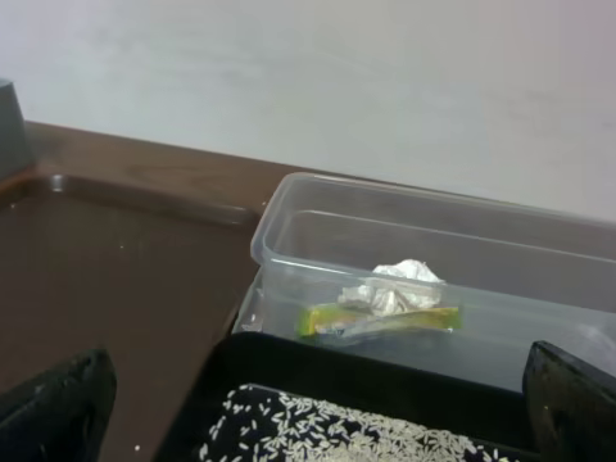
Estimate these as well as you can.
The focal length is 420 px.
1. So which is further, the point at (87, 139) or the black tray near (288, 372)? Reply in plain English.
Comparing the point at (87, 139) with the black tray near (288, 372), the object at greater depth is the point at (87, 139).
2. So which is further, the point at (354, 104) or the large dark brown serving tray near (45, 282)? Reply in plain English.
Comparing the point at (354, 104) with the large dark brown serving tray near (45, 282), the object at greater depth is the point at (354, 104).
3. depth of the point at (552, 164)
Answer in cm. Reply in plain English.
Measured from the camera, the point at (552, 164) is 53.4cm away.
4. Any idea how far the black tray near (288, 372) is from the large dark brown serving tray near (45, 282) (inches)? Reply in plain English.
The 3D distance between the black tray near (288, 372) and the large dark brown serving tray near (45, 282) comes to 9.0in.
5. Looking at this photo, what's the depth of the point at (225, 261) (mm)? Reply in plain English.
In camera coordinates, the point at (225, 261) has a depth of 399mm.
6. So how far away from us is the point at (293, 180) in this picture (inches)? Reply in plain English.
In this image, the depth of the point at (293, 180) is roughly 12.9in.
